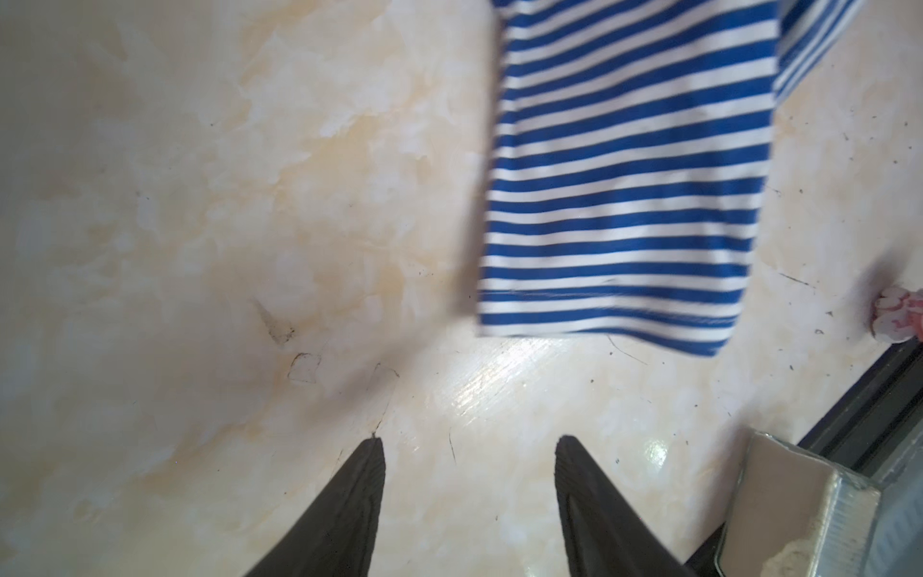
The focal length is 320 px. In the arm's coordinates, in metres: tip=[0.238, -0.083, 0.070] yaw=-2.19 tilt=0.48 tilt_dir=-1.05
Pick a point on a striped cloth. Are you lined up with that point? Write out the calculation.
Striped cloth: pixel (642, 89)
Spot straight below the gripper: (437, 388)
Offset right in the image: about 0.078 m
Offset up in the image: about 0.120 m
Image right, in the arm's axes = (cos(yaw), sin(yaw)) = (cos(-2.19), sin(-2.19)) = (-0.580, -0.814)
Image up, in the arm's axes = (-sin(yaw), cos(yaw)) = (0.814, -0.580)
Move = offset right * image right + offset up * image up = 0.078 * (-0.580, -0.814) + 0.120 * (0.814, -0.580) = (0.052, -0.133) m
New position = tip + move = (0.238, -0.083) + (0.052, -0.133) = (0.290, -0.216) m
Length of the move = sqrt(0.052^2 + (-0.133)^2) = 0.143 m
Lined up (within 0.02 m)? 0.143 >= 0.02, so no
